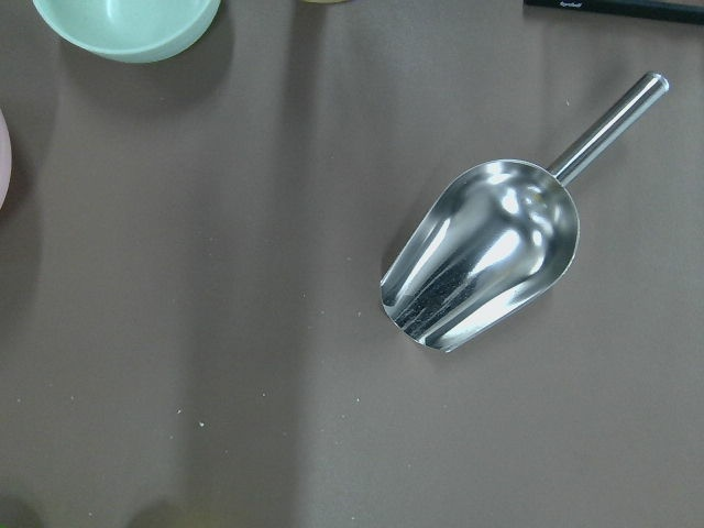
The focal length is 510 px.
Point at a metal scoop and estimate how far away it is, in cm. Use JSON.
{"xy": [485, 252], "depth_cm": 35.6}
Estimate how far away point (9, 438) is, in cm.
38.1
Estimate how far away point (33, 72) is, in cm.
39.3
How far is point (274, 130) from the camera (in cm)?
38.8
